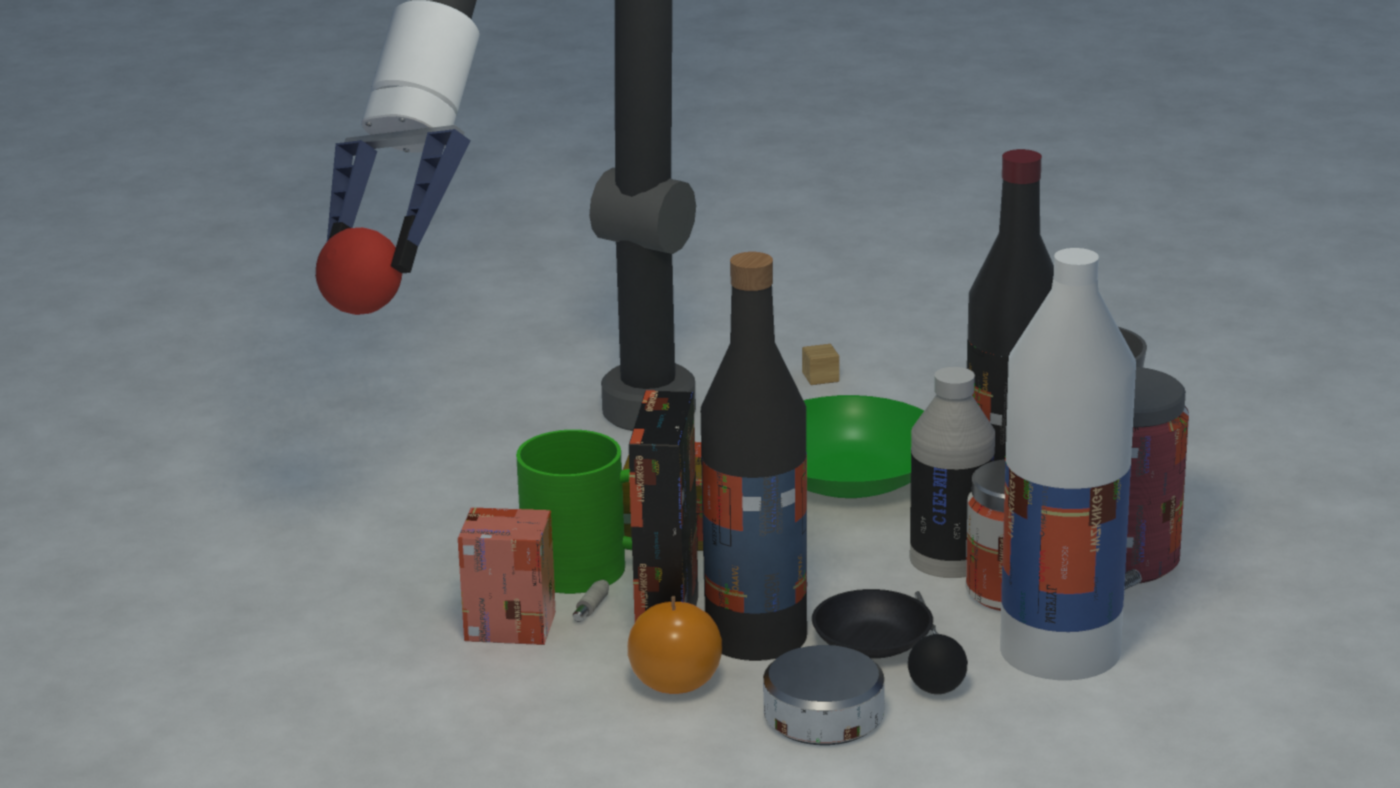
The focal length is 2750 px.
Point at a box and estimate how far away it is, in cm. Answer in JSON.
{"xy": [507, 575], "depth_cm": 201.5}
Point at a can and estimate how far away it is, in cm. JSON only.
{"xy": [823, 695], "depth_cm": 190.0}
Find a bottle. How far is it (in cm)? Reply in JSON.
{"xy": [1067, 481], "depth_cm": 191.0}
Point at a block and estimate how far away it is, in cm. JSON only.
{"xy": [820, 364], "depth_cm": 242.9}
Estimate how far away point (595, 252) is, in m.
2.73
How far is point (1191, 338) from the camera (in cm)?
251.2
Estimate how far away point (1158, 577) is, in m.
2.10
